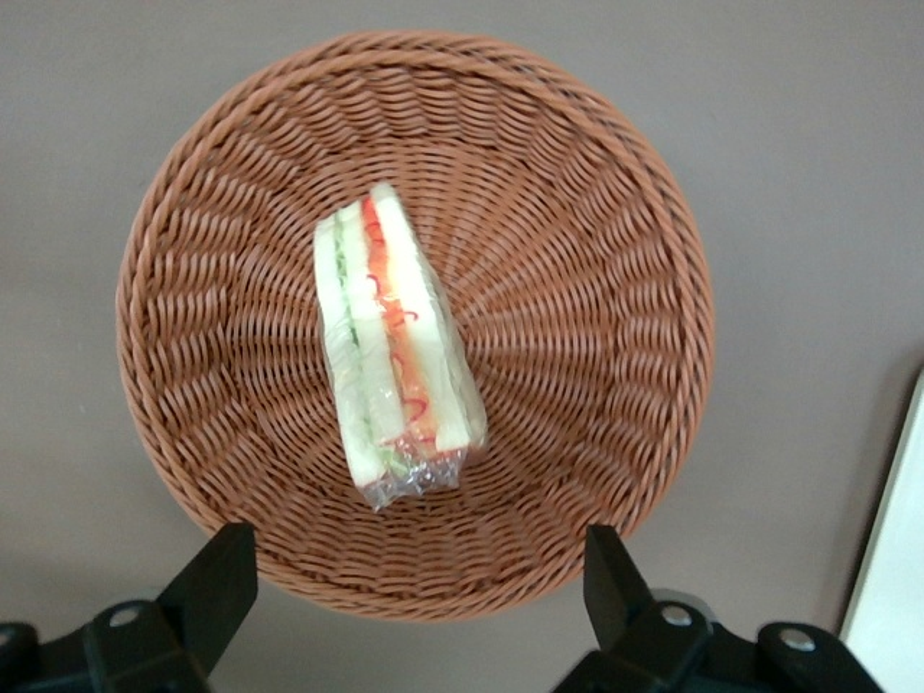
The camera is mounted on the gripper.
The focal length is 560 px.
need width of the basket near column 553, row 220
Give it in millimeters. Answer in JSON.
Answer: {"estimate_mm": 287}
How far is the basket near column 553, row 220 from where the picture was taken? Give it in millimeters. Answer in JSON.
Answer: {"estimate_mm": 304}
